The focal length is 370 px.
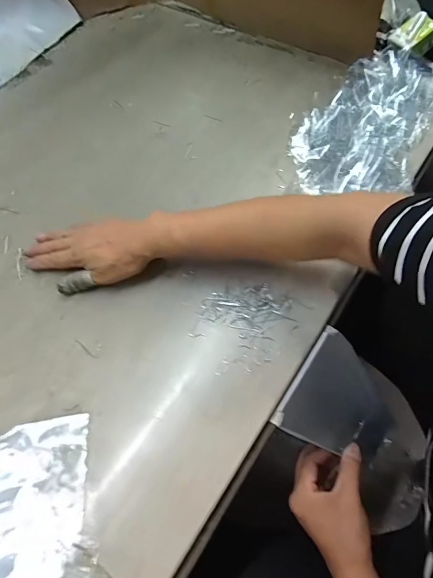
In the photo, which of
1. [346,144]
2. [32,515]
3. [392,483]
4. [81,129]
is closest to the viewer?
[32,515]

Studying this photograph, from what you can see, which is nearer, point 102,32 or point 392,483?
point 102,32

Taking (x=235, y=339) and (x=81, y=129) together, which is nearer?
(x=235, y=339)

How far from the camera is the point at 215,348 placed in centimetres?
40.8

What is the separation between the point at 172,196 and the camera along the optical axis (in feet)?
1.697

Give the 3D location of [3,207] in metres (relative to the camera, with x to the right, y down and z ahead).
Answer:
(-0.283, -0.117, 0.546)

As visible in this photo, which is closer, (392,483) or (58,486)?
(58,486)

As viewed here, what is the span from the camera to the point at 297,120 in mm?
531

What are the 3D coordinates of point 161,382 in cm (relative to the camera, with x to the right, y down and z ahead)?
(-5.1, 9.0, 40.4)

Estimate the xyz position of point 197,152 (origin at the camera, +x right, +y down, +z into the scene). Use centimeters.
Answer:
(-2.4, -20.8, 54.3)

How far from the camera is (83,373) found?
0.422 m

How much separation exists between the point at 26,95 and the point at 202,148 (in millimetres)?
347

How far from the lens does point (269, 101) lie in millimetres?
579

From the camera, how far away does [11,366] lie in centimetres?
44.1

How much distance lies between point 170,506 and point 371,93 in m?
0.607

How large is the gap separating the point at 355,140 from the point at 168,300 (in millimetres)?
338

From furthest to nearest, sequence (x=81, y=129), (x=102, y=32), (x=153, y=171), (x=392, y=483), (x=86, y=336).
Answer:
(x=392, y=483) → (x=102, y=32) → (x=81, y=129) → (x=153, y=171) → (x=86, y=336)

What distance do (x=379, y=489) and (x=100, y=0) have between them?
1.327 meters

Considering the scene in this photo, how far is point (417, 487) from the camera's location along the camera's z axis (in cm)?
94.9

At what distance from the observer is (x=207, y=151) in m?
0.542

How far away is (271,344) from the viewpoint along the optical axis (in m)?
0.400

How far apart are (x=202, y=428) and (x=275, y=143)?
1.298 feet

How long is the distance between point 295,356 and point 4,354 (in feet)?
1.026
